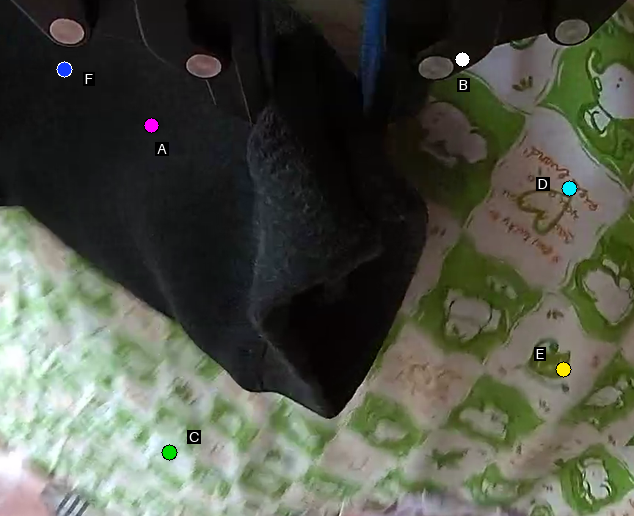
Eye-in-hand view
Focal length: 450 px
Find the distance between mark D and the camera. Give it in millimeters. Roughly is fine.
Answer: Approximately 126 mm.
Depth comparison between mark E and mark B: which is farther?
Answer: The more distant is mark E.
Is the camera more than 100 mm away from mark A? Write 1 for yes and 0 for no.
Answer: 1
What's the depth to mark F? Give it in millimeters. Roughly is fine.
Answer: Roughly 155 mm.
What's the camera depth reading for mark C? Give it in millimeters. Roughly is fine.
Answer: 343 mm from the camera.
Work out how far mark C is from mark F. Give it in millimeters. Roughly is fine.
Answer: 308 mm
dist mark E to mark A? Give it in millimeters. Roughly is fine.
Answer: About 185 mm.
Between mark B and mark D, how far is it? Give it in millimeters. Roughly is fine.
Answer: Just about 76 mm.
